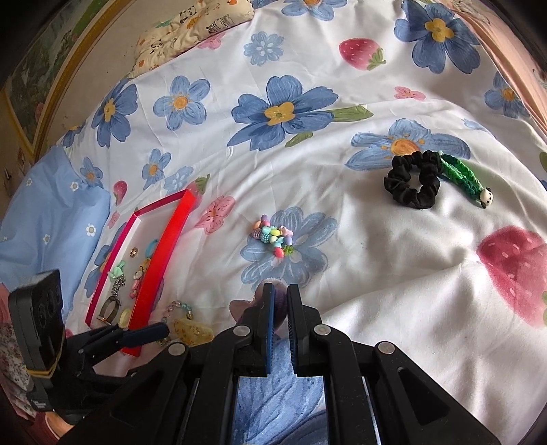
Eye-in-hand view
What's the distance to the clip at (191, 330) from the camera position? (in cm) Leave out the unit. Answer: 18.4
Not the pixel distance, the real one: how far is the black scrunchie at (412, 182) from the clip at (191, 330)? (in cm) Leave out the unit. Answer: 26.9
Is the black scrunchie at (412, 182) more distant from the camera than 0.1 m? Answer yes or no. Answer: yes
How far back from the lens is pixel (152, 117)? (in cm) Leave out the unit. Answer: 47.9
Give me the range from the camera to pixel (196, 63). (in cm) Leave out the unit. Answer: 40.1
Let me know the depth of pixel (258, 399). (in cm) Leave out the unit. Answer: 10.4
